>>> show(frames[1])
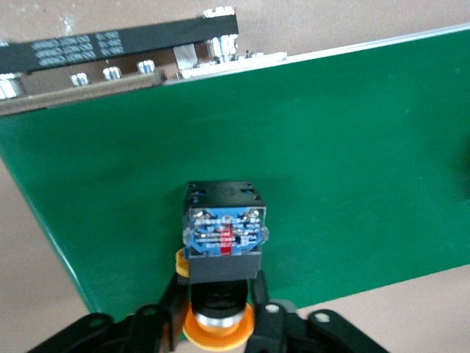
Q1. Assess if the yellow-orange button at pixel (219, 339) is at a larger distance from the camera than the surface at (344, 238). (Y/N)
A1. N

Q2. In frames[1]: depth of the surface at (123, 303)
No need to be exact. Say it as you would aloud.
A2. seven inches

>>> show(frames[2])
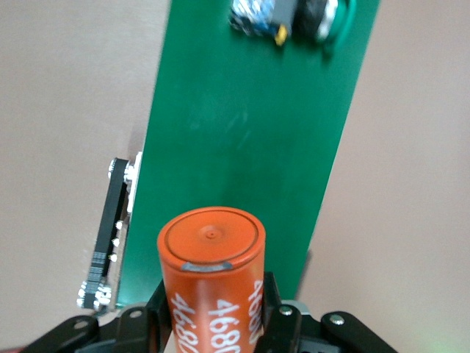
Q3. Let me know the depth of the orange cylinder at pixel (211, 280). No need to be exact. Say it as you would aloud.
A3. four inches

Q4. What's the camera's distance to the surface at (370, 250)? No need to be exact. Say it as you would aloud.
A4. thirteen inches

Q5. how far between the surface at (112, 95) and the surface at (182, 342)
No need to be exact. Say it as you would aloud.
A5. nine inches

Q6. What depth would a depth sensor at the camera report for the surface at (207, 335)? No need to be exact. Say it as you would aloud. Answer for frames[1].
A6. five inches

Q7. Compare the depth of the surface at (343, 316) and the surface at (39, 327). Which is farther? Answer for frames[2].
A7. the surface at (39, 327)

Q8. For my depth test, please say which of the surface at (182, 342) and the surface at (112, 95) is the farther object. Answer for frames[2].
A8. the surface at (112, 95)

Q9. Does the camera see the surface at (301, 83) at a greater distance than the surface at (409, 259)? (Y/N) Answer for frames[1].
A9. N

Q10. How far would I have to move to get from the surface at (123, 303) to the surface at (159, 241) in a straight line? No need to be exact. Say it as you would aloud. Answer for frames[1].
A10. two inches

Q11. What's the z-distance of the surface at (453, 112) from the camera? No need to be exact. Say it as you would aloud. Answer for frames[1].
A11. six inches

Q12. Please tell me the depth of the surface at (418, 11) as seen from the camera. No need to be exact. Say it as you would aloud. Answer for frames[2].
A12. eleven inches

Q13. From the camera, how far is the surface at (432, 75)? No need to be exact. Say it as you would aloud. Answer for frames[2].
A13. twelve inches

